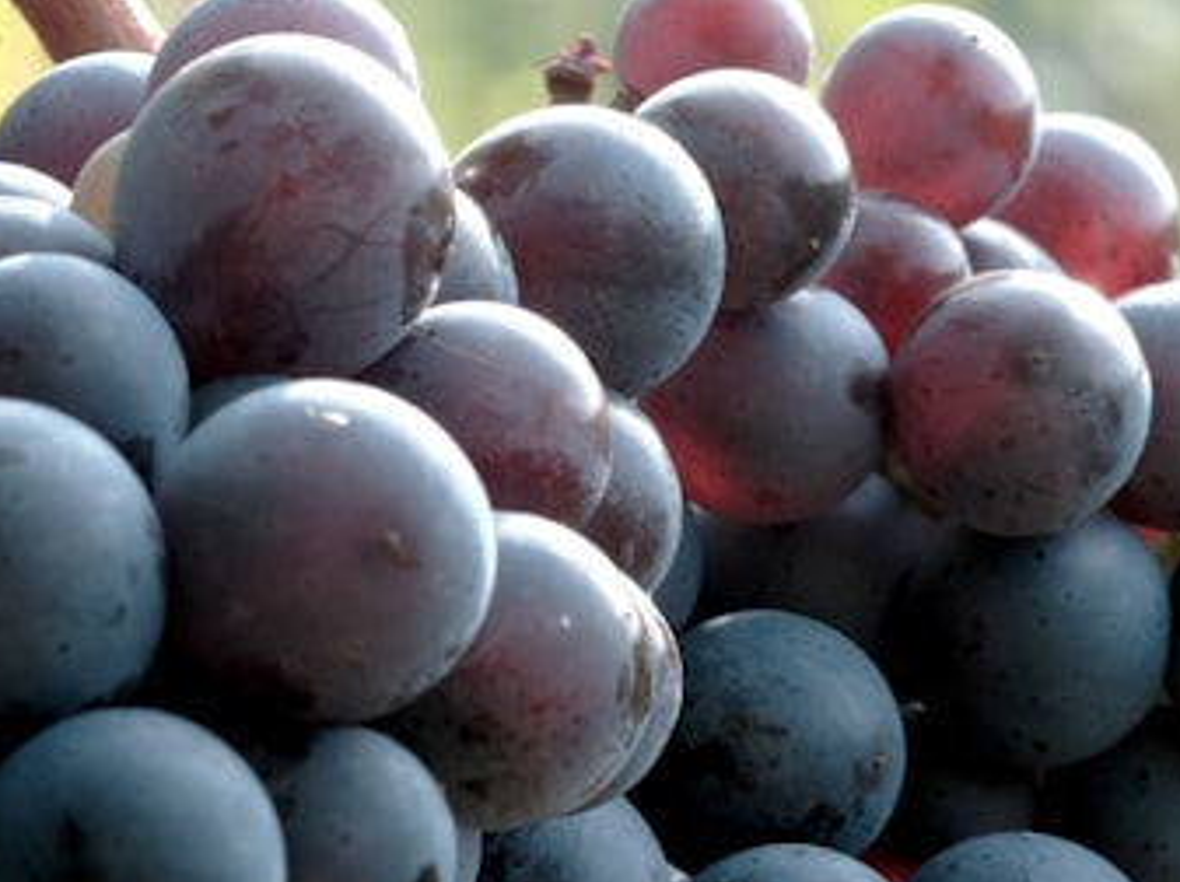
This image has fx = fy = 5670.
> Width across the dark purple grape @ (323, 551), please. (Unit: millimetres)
15 mm
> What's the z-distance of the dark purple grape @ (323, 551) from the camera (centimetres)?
24.8 cm
